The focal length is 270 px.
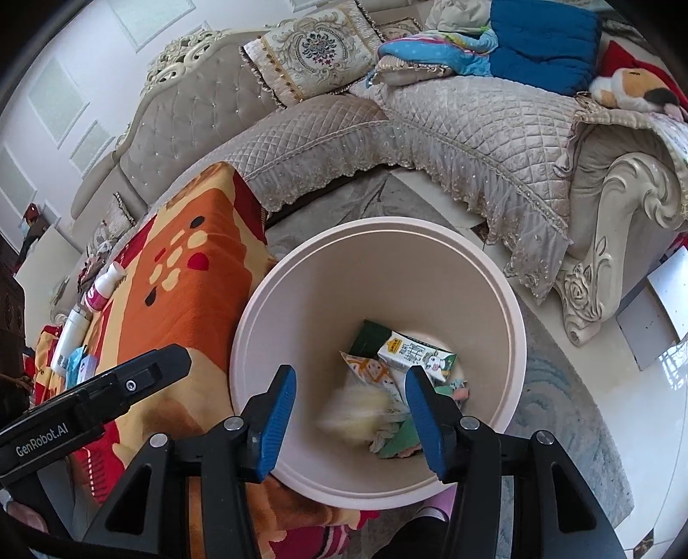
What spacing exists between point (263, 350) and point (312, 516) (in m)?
0.180

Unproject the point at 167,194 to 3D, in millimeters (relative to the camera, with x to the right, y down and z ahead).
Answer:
(-974, -604, 1110)

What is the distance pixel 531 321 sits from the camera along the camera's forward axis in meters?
0.521

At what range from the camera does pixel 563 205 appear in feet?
1.057

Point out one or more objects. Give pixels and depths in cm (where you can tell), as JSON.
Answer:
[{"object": "teal fuzzy cloth", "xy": [402, 443]}, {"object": "green-and-white carton", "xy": [417, 354], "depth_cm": 40.4}, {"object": "round cream trash bin", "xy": [514, 310], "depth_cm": 17.4}]

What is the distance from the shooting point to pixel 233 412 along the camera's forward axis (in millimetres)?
207

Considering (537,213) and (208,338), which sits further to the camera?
(537,213)

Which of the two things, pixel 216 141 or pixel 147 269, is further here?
pixel 216 141

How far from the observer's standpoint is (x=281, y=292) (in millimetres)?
291

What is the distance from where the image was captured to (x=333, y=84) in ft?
3.355

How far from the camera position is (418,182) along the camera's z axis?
95.9 cm

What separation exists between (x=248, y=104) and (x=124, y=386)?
1.600 meters

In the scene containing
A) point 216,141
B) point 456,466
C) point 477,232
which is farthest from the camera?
point 216,141

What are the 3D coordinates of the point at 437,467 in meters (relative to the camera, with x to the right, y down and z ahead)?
(0.028, 0.049, 0.066)

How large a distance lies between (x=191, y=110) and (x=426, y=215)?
1.424 m

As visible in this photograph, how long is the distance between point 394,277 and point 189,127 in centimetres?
158.9

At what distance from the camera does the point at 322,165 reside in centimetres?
98.4

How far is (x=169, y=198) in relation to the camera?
1.027 m
